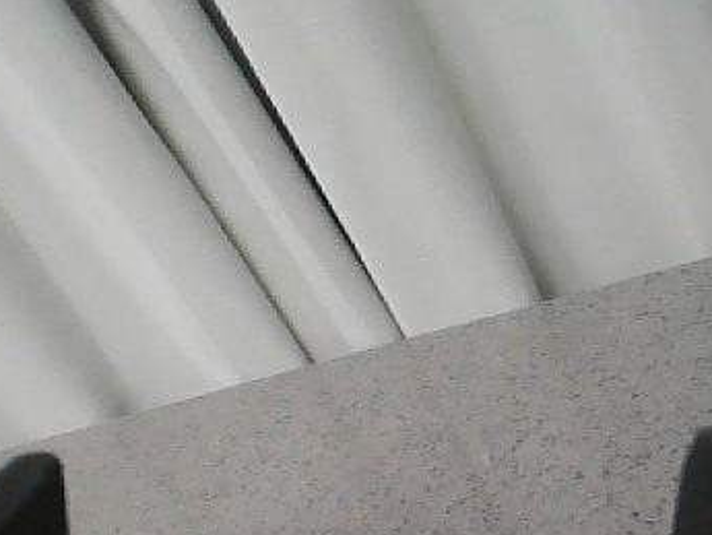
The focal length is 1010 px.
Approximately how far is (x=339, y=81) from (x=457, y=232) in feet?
0.383

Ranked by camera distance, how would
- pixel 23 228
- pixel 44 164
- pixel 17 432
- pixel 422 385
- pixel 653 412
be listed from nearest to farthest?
pixel 653 412
pixel 422 385
pixel 44 164
pixel 23 228
pixel 17 432

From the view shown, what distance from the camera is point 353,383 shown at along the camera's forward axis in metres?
0.644

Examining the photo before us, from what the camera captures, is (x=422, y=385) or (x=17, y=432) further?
(x=17, y=432)

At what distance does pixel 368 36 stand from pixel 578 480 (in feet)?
0.872

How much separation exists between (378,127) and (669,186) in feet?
0.553

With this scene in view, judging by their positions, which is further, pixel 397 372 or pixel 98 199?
pixel 98 199

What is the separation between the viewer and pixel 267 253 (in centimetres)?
67.0

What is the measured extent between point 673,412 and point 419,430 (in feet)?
0.478

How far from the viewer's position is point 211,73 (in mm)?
596

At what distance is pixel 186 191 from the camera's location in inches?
26.19

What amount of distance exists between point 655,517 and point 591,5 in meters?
0.262

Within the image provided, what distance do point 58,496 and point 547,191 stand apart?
0.532m

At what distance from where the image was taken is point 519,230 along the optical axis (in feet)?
2.049

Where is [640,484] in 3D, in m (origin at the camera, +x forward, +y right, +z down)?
(0.450, 0.126, 0.096)

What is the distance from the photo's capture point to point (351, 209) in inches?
24.35

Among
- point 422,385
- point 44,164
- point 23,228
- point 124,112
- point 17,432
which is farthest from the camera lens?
point 17,432

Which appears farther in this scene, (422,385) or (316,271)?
(316,271)

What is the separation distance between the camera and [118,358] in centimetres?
76.9

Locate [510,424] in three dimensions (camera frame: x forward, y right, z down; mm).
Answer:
(532, 81, 82)

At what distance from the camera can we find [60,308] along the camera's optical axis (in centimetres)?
76.1

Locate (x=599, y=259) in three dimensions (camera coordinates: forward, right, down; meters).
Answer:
(0.619, 0.150, -0.005)

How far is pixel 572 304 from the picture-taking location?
1.968 ft
